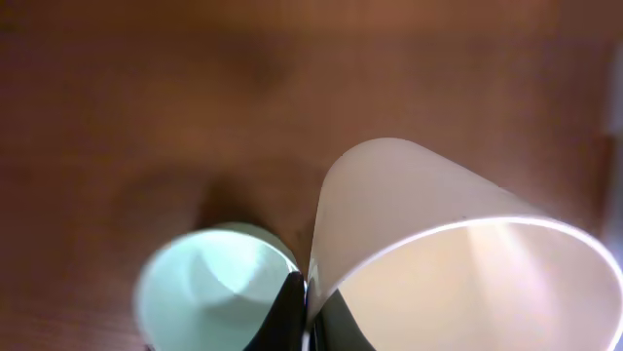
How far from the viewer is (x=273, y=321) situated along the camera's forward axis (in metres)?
0.07

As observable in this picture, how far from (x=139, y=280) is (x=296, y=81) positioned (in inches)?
8.46

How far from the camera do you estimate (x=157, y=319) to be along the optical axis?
0.23m

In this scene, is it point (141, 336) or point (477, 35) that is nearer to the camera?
point (477, 35)

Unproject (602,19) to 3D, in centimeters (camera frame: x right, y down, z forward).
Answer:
(21.0, -11.3, 22.8)

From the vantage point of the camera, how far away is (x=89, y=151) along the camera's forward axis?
0.835 ft

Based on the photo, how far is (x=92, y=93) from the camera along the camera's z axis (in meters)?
0.25

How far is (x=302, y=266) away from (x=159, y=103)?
0.17m

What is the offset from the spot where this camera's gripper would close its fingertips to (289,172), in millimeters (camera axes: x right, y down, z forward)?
(-18, -37, 158)

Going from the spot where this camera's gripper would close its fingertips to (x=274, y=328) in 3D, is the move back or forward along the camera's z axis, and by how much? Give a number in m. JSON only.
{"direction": "back", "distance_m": 0.033}

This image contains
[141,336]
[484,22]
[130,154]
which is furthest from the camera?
[141,336]

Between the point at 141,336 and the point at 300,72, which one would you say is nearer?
the point at 300,72

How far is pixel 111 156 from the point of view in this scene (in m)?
0.26

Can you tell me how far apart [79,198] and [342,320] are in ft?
0.92

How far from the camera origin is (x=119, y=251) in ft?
0.88

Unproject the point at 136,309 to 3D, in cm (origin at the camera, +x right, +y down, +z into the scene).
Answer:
(-15.6, 11.8, 27.7)

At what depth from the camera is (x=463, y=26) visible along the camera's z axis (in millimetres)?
231

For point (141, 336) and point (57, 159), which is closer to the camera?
point (57, 159)

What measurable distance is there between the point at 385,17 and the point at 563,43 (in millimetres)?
133

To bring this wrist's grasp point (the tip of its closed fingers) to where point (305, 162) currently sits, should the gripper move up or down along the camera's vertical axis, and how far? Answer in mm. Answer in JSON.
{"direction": "up", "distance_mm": 45}

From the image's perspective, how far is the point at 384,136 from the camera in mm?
246

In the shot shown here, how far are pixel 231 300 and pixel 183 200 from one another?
9.5cm

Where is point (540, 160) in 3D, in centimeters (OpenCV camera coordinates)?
(17.9, -1.2, 24.6)

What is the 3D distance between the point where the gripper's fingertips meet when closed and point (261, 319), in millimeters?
202

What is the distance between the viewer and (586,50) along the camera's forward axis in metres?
0.23

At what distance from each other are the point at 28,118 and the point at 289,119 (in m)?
0.21

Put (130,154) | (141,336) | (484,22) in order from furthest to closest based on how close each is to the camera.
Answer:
(141,336) → (130,154) → (484,22)
